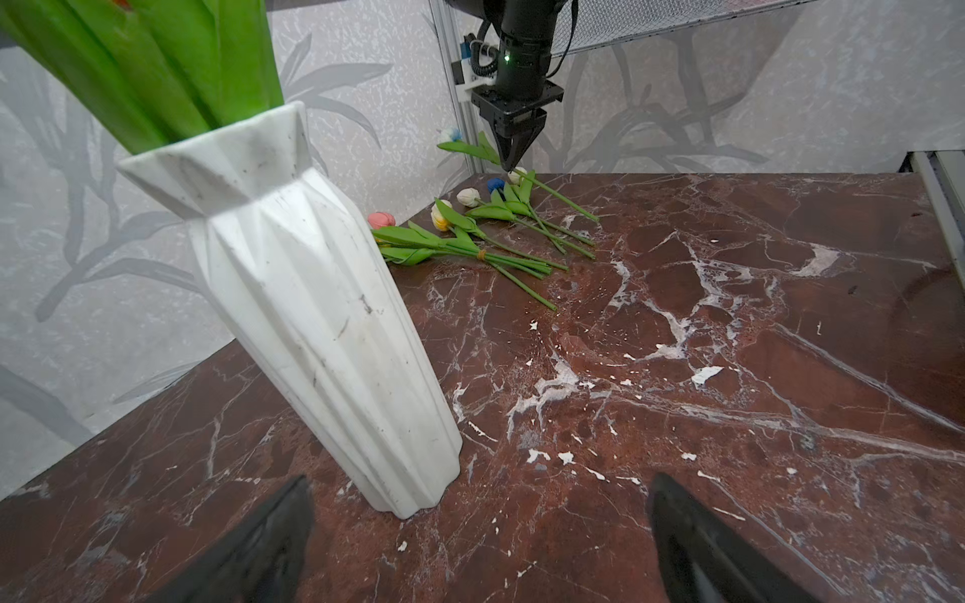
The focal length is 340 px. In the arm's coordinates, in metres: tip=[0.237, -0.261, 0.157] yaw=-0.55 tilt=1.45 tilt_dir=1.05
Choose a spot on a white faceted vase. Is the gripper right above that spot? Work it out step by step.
White faceted vase: pixel (293, 277)
Spot straight below the gripper: below the image
Offset right in the image: about -0.072 m
Offset up in the image: about 0.078 m
Image right, in the arm's axes = (cos(yaw), sin(yaw)) = (cos(-0.55), sin(-0.55)) = (0.853, -0.523)
Image up, in the arm's axes = (-sin(yaw), cos(yaw)) = (0.523, 0.853)
Move = offset right * image right + offset up * image up = -0.072 * (0.853, -0.523) + 0.078 * (0.523, 0.853) = (-0.021, 0.104) m
Target = tip + move = (0.237, -0.261) + (-0.021, 0.104) = (0.216, -0.157) m
Length of the move = sqrt((-0.021)^2 + 0.104^2) = 0.106 m
Lined up (within 0.02 m)? 0.106 >= 0.02, so no
